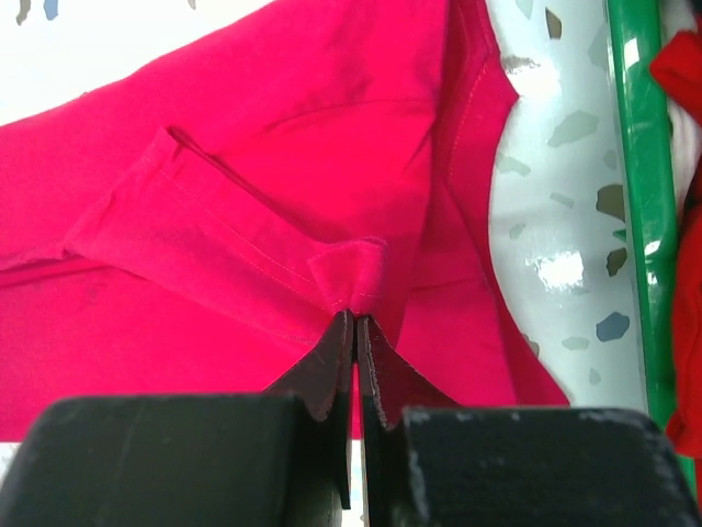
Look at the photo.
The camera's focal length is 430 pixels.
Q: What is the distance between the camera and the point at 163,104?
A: 22.0 cm
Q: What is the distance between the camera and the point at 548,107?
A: 18.5 cm
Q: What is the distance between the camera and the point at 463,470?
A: 3.0 cm
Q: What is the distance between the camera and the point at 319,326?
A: 21.3 cm
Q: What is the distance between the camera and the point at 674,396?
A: 13.8 cm
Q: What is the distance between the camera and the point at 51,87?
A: 26.2 cm
